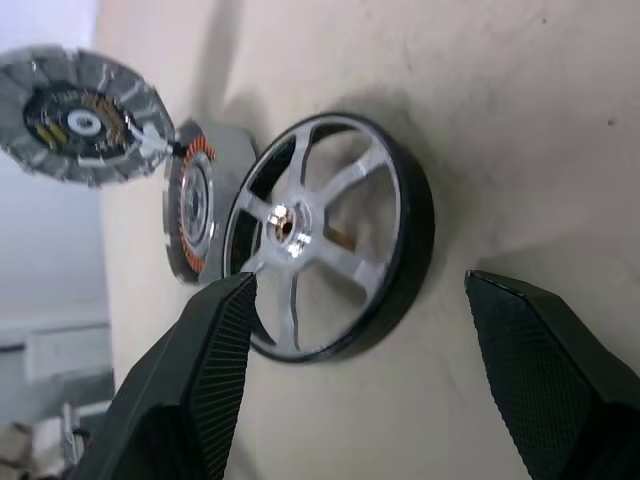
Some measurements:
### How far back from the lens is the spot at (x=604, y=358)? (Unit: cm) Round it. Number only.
6

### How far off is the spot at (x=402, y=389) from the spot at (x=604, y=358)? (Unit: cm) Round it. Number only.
7

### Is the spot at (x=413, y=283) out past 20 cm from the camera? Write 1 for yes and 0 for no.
0

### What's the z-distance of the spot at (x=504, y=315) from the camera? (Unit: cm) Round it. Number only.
8

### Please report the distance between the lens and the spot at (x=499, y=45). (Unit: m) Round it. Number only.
0.10

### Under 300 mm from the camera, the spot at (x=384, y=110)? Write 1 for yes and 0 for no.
1

